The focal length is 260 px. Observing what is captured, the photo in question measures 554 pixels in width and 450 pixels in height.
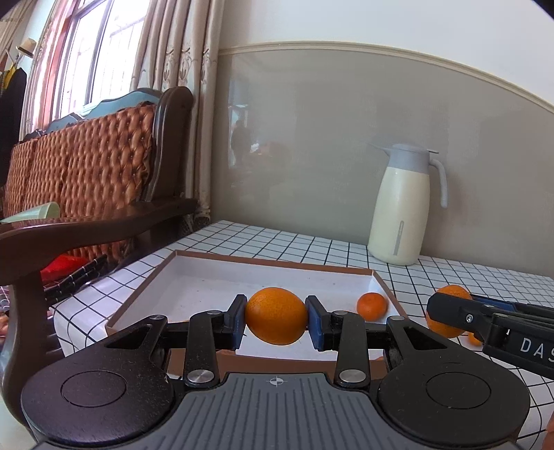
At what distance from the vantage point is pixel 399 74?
1.769ft

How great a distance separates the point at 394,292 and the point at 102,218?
1.898ft

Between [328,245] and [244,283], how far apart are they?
301mm

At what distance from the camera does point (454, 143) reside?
54.4cm

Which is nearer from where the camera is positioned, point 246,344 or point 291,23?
point 246,344

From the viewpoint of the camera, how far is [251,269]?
407 millimetres

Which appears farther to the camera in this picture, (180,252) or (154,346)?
(180,252)

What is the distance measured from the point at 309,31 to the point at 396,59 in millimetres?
268

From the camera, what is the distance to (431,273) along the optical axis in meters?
0.513

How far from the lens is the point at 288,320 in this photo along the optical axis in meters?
0.126

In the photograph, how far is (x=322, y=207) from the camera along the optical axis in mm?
706

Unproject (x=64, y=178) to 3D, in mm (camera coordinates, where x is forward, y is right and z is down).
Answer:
(728, -819, -239)

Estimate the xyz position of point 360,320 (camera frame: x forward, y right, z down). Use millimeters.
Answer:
(95, 33, 32)

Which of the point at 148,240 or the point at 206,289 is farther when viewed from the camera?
the point at 148,240

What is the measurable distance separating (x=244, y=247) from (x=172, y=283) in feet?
0.734

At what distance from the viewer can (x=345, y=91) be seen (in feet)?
1.975

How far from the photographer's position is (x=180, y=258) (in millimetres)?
402

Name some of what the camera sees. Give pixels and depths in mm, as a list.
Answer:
- small mandarin (371, 305): 327 mm
- brown-rimmed white box (270, 262): 407 mm
